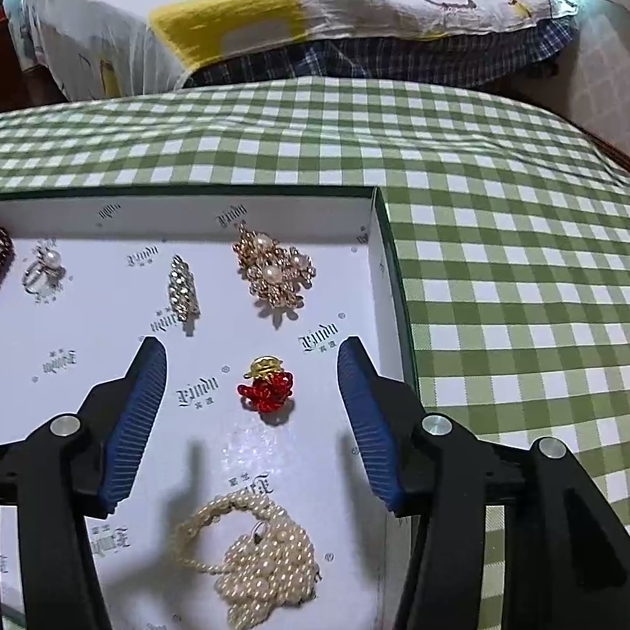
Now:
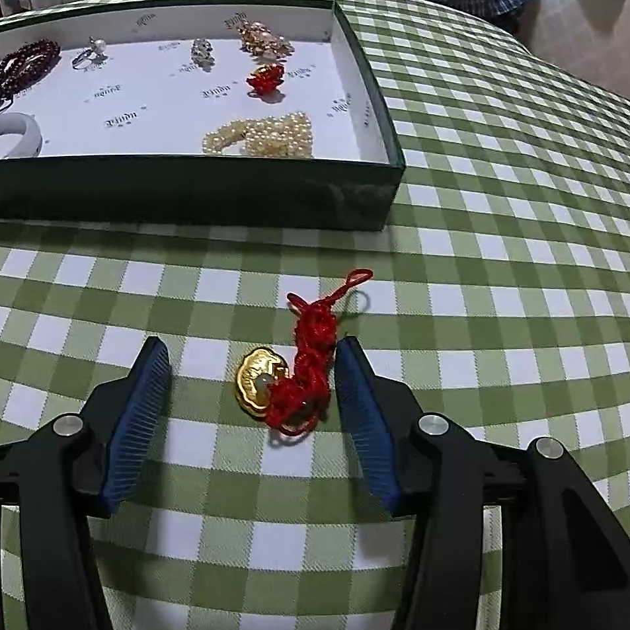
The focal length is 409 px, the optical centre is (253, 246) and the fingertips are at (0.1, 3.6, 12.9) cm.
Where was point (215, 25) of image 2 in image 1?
[205, 220]
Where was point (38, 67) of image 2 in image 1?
out of view
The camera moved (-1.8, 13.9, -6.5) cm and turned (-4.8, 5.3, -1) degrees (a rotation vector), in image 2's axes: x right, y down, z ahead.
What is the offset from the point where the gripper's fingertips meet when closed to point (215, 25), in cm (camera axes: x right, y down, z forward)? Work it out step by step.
In image 1: (205, 220)
Lens distortion: too large to triangulate
Depth ≈ 28.3 cm
Right of the camera ≈ -2.9 cm
Down from the camera ≈ -17.1 cm
Offset = (right, down, depth) - fingertips = (-2.9, -17.1, 28.3) - (0.1, 3.6, 12.9) = (-3.0, -20.7, 15.4) cm
Would the fingertips close on that exact spot? no
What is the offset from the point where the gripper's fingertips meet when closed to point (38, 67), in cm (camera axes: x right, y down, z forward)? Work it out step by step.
In image 1: out of view, so can't triangulate
Depth ≈ 25.5 cm
Right of the camera ≈ -16.2 cm
Down from the camera ≈ -13.5 cm
Offset = (right, down, depth) - fingertips = (-16.2, -13.5, 25.5) - (0.1, 3.6, 12.9) = (-16.3, -17.1, 12.6) cm
Would the fingertips close on that exact spot? no
